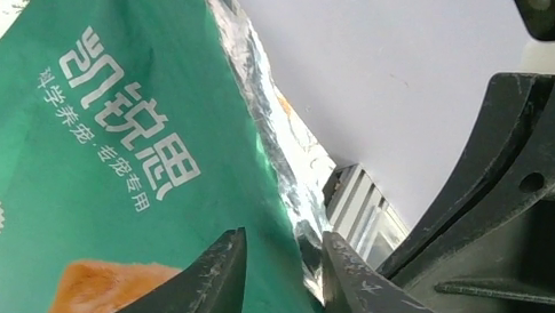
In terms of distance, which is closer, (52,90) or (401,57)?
(52,90)

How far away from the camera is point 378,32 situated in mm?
628

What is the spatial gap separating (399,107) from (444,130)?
0.070m

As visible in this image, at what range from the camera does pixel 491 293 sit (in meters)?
0.166

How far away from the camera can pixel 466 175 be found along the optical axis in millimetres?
183

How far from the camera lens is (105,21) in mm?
156

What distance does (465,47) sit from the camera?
0.595m

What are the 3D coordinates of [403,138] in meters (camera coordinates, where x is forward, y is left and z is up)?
(0.717, -0.184, 0.025)

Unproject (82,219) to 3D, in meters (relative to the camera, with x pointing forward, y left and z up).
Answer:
(0.187, 0.074, -0.024)

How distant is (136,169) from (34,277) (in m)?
0.070

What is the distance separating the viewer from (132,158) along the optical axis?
175 millimetres

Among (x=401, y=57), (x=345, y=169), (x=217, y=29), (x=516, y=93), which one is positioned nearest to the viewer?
(x=217, y=29)

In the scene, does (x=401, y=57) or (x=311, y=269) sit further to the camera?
(x=401, y=57)

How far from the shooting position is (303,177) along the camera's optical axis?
15.2 centimetres

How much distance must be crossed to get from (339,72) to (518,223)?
54.1 centimetres

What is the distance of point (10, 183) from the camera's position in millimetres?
183

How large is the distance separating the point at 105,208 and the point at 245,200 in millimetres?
61

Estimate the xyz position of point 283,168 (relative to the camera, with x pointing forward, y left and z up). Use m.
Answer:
(0.146, -0.002, -0.004)

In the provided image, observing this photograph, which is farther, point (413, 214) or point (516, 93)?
point (413, 214)

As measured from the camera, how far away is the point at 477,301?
0.552 ft

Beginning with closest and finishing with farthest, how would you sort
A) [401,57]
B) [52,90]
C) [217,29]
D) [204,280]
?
[204,280] < [217,29] < [52,90] < [401,57]

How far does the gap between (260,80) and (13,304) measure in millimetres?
149

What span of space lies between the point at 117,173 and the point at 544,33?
0.181 m
